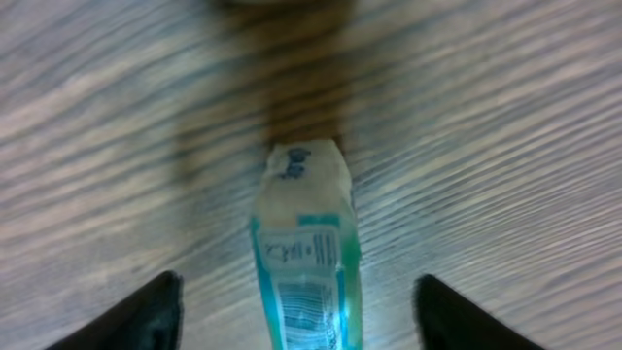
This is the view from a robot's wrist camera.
Query: Is the barcode at pixel <309, 315> at a distance of less than 36 mm from the tips of the gripper fingers? (yes/no)
Result: Yes.
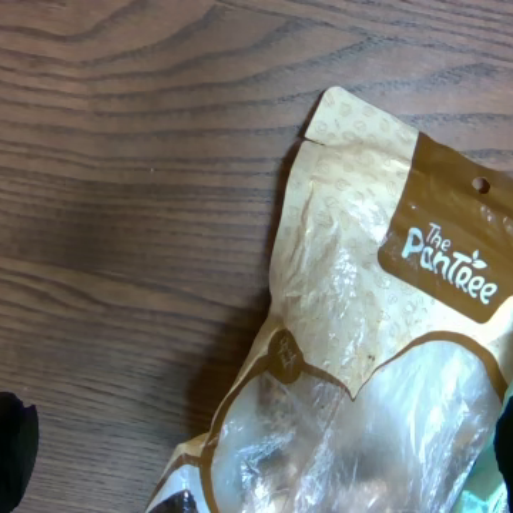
Query: Is the tan Pantree snack bag at pixel <429, 251> at a distance of less than 60 mm from the tips of the gripper fingers? (yes/no)
Result: No.
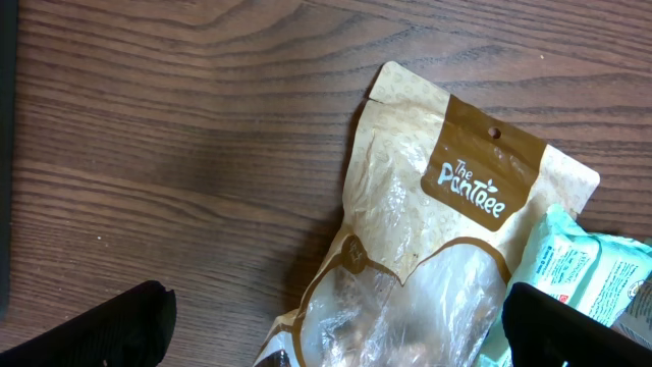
Query: Is the tan Pantree snack bag at pixel <455, 179> at a distance of less than 90 mm from the tips of the gripper fingers? (yes/no)
Result: No.
